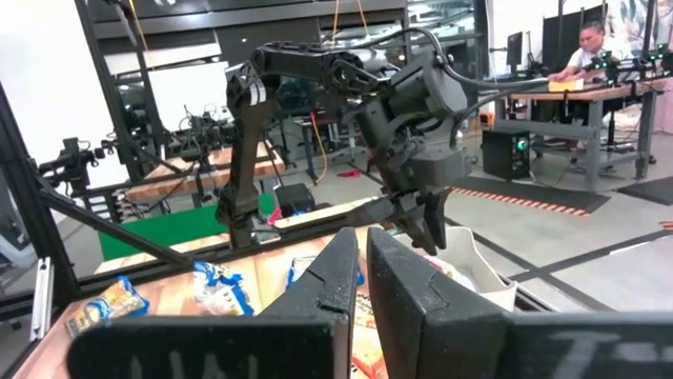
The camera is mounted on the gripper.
Q: Which has the larger distance to the camera, the spot at (181, 348) or the spot at (286, 131)?
A: The spot at (286, 131).
Q: What's the camera's distance to the spot at (577, 310)?
A: 5.2 feet.
Q: Is the spot at (532, 123) less than 5 feet out from the lens? (Y/N)
A: N.
Q: What's the range from the camera to the spot at (629, 56)?
A: 8.9 feet.
